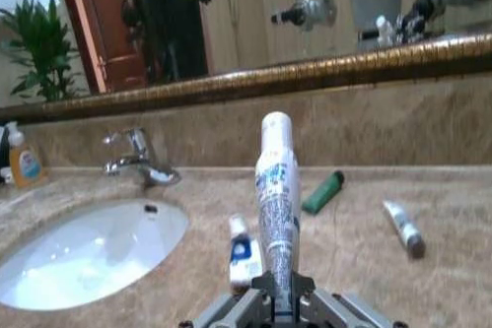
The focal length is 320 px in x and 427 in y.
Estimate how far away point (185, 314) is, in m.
0.44
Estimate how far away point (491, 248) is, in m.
0.42
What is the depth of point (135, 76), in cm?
250.9
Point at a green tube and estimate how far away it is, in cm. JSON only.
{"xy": [328, 188], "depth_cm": 60.2}
